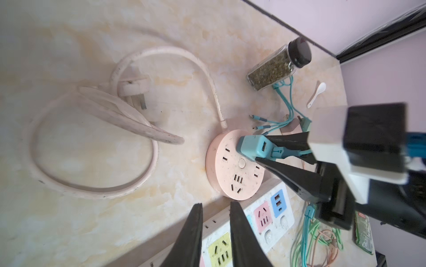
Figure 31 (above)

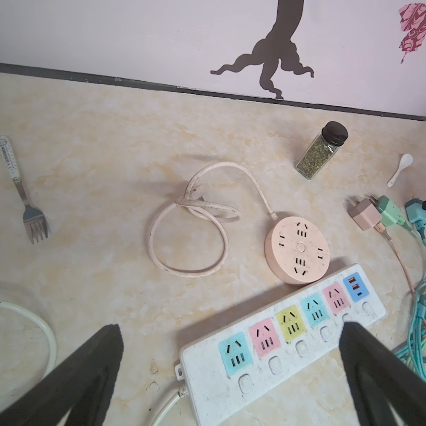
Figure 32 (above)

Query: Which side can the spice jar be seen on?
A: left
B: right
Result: B: right
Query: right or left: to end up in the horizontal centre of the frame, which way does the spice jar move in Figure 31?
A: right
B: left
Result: B: left
